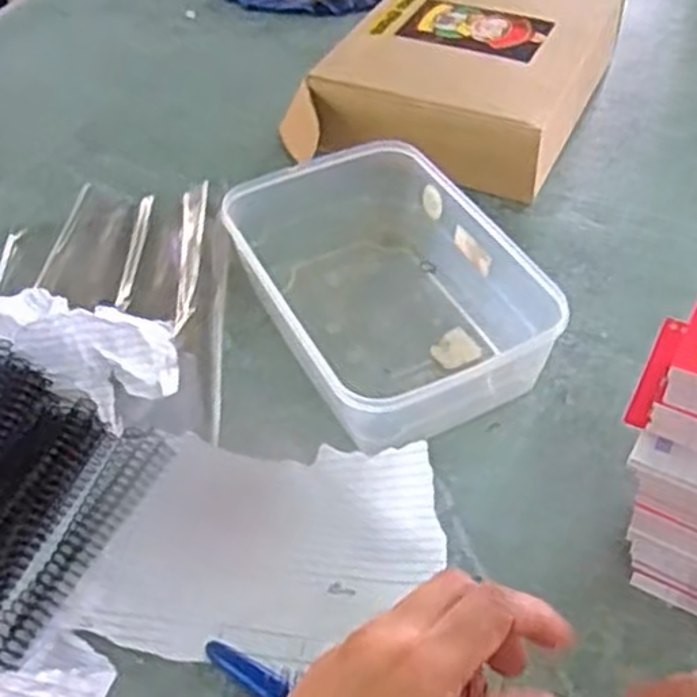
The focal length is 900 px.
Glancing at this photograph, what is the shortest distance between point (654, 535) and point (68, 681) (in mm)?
286

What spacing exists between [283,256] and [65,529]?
0.26 m

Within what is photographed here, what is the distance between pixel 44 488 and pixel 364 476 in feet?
0.60

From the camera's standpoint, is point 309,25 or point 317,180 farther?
point 309,25

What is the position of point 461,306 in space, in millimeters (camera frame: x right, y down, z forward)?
(82, -31, 651)

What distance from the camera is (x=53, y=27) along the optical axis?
973mm

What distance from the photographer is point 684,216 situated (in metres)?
0.73

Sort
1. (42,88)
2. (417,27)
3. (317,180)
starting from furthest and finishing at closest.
(42,88) → (417,27) → (317,180)

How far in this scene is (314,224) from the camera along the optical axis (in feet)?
2.25

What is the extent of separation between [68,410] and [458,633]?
0.34m

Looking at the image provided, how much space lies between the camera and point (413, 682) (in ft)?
0.95

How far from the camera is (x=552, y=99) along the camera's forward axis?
717mm

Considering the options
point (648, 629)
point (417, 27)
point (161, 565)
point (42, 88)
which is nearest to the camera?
point (648, 629)

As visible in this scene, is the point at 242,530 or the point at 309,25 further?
the point at 309,25

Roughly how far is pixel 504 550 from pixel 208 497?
0.18 meters

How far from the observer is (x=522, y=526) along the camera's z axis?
531mm

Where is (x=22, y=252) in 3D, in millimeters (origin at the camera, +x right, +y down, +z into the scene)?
(-256, -76, 720)

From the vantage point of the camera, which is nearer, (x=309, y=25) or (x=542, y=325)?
(x=542, y=325)

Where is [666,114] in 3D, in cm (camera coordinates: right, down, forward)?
(29.9, -21.9, 82.5)

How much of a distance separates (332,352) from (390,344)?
4.2 centimetres

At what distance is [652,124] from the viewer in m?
0.81

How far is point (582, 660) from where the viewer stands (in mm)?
469

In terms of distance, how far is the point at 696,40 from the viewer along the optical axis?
94.5 centimetres
